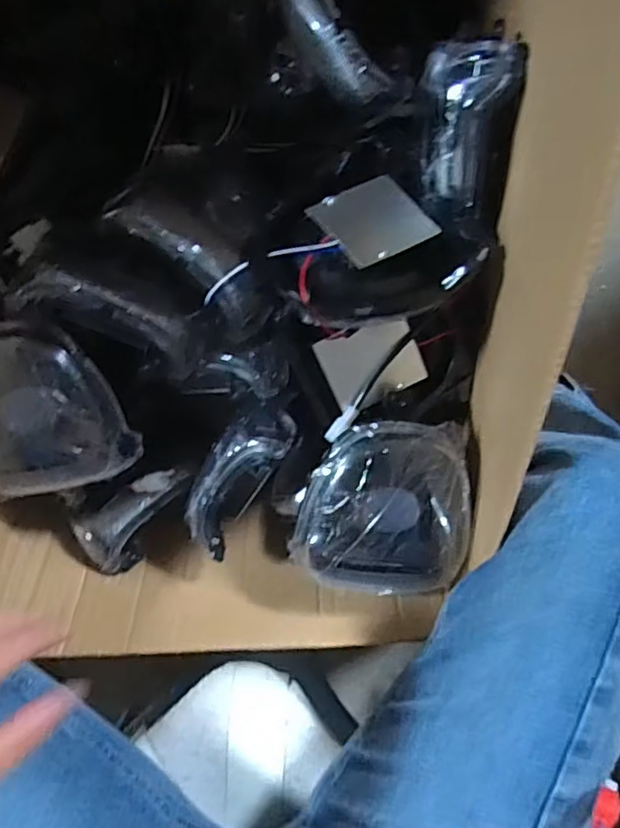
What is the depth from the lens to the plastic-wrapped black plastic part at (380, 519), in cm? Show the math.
Edges: (295, 519), (471, 519)
Actual size across the line of sight ≈ 12.7 cm
Size in pixels = 471 − 295 = 176 px
Focal length ≈ 620 px
Distance = focal length × actual size / size in pixels = 620 × 12.7 / 176 = 44.7 cm
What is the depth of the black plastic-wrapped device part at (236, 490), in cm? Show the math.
Edges: (278, 406), (194, 543)
Actual size across the line of sight ≈ 12.2 cm
Size in pixels = √((278 − 194)² + (543 − 406)²) = 161 px
Distance = focal length × actual size / size in pixels = 620 × 12.2 / 161 = 47.0 cm
